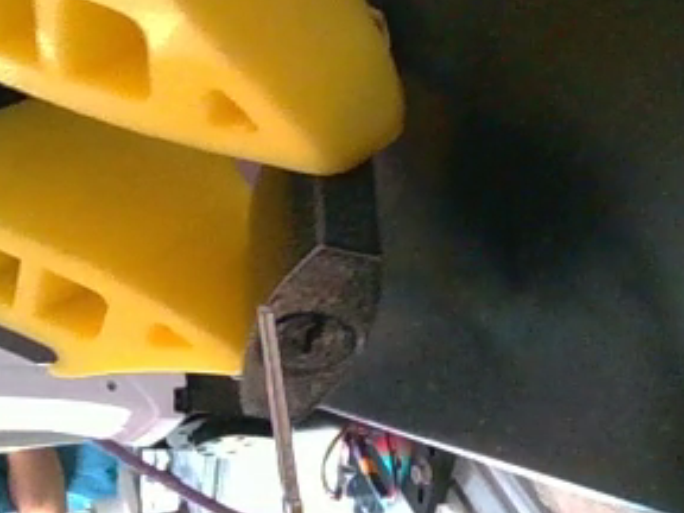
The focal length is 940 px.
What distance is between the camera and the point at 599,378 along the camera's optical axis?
99 millimetres

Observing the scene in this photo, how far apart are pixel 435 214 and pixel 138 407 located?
0.388m

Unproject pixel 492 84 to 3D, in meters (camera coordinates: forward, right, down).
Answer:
(0.107, 0.017, -0.020)

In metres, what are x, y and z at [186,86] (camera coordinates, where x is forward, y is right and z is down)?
(0.098, -0.016, -0.018)

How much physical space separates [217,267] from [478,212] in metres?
0.037

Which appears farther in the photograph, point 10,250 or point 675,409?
point 10,250

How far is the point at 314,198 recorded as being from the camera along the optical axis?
99 mm

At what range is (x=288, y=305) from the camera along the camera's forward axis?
0.101 metres

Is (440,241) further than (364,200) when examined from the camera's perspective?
Yes

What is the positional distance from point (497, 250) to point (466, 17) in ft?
0.090

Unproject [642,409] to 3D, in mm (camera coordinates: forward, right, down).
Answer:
(95, 30, 15)

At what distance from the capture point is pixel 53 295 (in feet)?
0.422

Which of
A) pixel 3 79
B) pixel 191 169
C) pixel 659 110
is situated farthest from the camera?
pixel 191 169

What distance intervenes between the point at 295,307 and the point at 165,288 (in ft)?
0.089

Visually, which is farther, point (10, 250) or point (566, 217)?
point (10, 250)

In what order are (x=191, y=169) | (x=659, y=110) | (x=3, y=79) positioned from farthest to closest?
(x=191, y=169) → (x=3, y=79) → (x=659, y=110)

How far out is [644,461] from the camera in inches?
3.78

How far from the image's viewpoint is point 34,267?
0.124 meters

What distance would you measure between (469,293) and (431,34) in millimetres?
33

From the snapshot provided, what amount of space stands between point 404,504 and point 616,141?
0.498m

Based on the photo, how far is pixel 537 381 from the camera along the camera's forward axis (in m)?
0.109

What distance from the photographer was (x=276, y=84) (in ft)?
0.319

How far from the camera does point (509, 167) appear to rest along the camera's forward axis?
10.6cm
